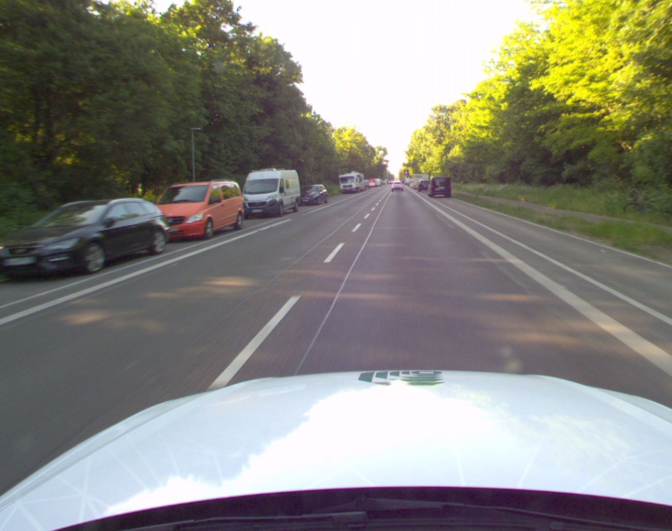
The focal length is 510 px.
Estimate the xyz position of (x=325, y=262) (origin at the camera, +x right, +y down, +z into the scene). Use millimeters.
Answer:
(-155, -79, 9856)

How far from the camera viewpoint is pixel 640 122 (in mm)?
18671

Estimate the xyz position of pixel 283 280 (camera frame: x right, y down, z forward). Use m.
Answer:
(-0.77, 0.19, 8.28)

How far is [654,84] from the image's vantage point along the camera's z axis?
61.6ft

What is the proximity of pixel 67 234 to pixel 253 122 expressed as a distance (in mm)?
39284

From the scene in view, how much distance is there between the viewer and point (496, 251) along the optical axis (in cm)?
1060

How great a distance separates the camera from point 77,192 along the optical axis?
2451 centimetres

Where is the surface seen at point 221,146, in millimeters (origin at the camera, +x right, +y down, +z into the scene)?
(-7893, -8309, 35996)

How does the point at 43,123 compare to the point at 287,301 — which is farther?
the point at 43,123

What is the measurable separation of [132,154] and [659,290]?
2222 cm

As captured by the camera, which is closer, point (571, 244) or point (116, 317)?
point (116, 317)

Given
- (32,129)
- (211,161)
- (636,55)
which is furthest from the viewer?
(211,161)

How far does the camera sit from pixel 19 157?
18.6 metres

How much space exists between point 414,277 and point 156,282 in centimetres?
432

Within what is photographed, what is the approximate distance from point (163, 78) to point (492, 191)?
1235 inches

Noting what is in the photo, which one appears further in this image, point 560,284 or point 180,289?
point 180,289

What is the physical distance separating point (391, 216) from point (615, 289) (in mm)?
15987

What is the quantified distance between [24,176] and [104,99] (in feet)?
15.5

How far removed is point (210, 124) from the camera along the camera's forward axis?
39.6 meters

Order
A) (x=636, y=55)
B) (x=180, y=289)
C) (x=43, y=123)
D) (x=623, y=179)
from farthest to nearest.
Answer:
(x=623, y=179) → (x=43, y=123) → (x=636, y=55) → (x=180, y=289)

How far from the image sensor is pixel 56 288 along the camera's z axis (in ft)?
30.4

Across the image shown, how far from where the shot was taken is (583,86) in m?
25.4

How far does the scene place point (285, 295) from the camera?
718 cm
